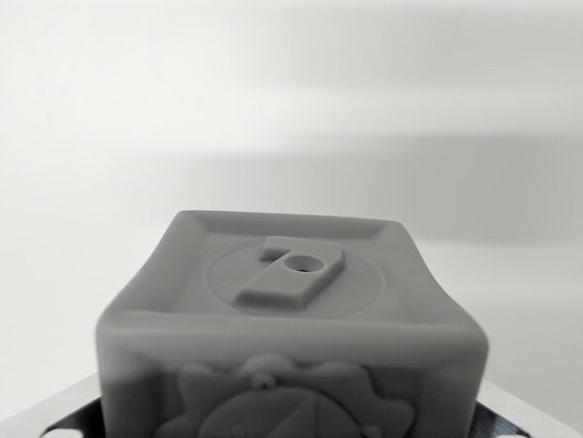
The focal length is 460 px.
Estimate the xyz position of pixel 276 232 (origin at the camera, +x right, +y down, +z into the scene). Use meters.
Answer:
(-0.005, 0.003, 0.105)

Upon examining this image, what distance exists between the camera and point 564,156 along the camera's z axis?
0.24 m

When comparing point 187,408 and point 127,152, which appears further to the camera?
point 127,152

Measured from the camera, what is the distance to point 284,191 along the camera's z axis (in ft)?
0.83

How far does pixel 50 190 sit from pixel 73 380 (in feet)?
0.39

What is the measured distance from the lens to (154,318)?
0.07 metres

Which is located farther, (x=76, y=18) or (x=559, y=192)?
(x=559, y=192)

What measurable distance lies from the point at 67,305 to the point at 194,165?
0.12 m

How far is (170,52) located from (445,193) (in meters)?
0.16

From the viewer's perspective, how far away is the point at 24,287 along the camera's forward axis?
0.27 meters

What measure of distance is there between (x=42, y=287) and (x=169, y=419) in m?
0.23

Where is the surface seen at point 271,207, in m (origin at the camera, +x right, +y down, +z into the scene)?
(-0.015, -0.007, 0.255)

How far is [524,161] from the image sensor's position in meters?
0.25

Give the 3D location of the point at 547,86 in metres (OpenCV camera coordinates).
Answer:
(0.126, -0.068, 0.235)

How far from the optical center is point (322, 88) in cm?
23.7

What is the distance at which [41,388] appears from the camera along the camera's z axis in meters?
0.29

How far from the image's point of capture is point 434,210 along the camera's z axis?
255 mm

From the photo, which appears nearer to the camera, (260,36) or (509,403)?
(509,403)

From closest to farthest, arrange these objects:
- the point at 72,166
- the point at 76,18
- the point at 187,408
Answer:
the point at 187,408 < the point at 76,18 < the point at 72,166

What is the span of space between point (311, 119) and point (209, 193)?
0.225ft

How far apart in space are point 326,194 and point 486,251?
0.10 metres

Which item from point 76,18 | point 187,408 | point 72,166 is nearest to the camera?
point 187,408

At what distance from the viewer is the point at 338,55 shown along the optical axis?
232 mm
